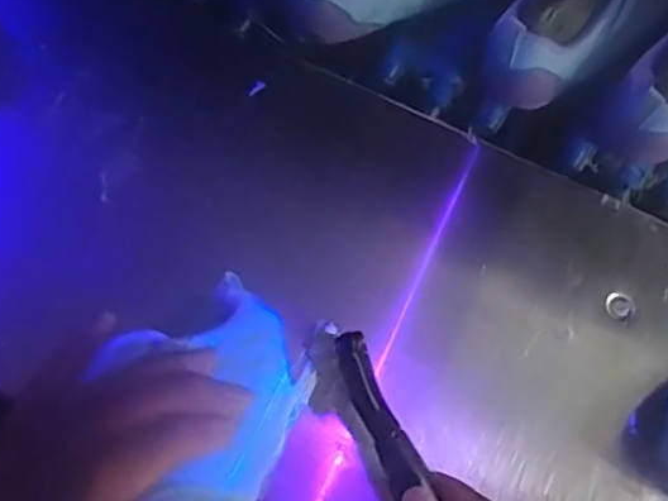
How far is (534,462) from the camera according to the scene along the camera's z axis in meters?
0.385

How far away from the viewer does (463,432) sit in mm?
390

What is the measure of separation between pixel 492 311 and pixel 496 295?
0.010 m

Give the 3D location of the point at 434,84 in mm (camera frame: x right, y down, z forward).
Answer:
(69, -113, 480)

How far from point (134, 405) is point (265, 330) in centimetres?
8.0

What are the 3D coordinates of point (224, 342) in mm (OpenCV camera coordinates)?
(-46, 39, 323)

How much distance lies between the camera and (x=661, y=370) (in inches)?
15.72

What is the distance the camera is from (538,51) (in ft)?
1.400

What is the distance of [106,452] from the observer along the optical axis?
0.259m

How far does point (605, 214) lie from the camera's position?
42.8 centimetres

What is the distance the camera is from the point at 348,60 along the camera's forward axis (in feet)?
1.605

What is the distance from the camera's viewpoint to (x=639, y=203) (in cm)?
47.1

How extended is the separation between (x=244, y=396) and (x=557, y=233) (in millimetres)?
225

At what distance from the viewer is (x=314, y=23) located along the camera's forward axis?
46.2cm

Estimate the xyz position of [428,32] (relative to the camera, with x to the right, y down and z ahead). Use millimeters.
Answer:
(65, -149, 482)

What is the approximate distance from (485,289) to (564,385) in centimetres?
6.9
